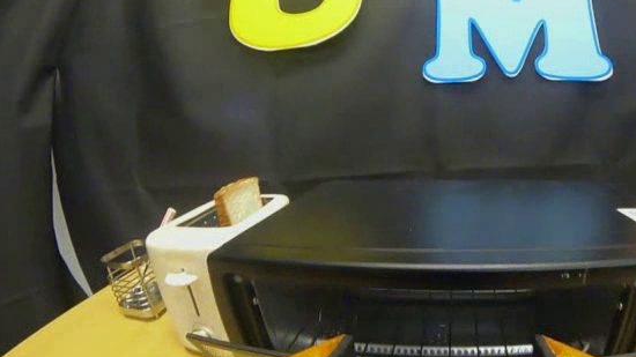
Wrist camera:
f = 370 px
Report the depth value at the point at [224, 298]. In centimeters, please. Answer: 22.1
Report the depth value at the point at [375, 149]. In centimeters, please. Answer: 62.3
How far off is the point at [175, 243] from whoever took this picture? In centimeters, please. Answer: 34.3
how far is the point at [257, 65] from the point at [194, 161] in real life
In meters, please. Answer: 0.238
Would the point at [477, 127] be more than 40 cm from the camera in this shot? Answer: yes
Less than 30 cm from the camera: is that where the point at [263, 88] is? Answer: no
